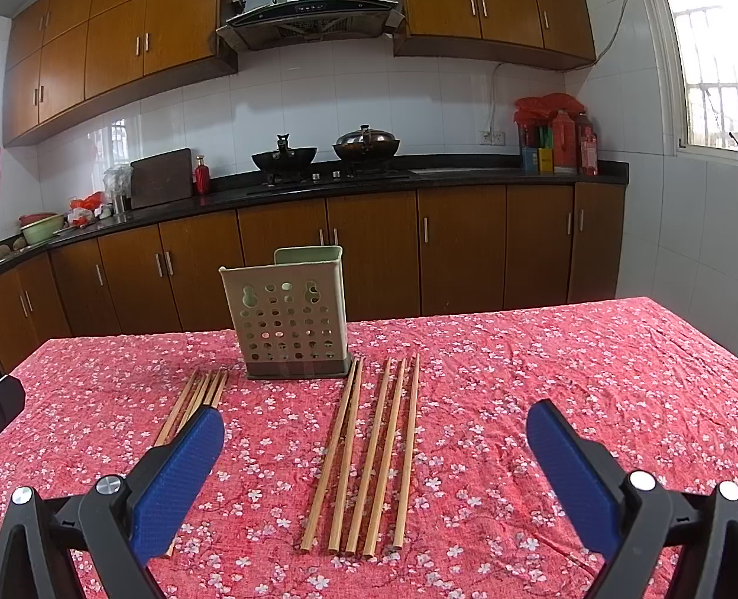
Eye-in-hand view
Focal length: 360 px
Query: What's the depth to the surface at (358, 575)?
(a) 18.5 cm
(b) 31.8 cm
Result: a
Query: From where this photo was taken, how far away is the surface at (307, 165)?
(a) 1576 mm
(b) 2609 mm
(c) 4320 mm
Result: a
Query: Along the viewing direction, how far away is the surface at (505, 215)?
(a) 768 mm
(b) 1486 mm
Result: b
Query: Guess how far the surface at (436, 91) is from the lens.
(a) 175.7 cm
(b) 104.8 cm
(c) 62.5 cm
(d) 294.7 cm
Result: a
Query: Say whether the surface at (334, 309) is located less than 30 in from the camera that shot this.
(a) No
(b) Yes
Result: b
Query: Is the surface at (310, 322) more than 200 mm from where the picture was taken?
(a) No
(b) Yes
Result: b
